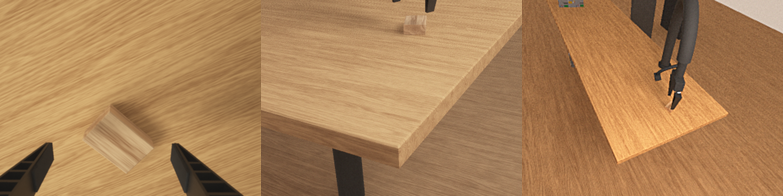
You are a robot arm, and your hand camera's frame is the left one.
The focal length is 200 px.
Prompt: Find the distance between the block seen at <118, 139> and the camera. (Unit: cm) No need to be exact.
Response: About 19 cm.

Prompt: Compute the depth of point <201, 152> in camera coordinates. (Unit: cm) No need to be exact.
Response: That's 22 cm.

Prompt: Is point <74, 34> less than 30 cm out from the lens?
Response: Yes

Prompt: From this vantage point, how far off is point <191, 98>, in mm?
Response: 202 mm, roughly.

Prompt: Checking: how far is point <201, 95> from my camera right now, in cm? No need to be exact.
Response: 20 cm, roughly.

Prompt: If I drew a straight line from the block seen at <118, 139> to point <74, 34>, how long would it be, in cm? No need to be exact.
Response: Best guess: 10 cm.

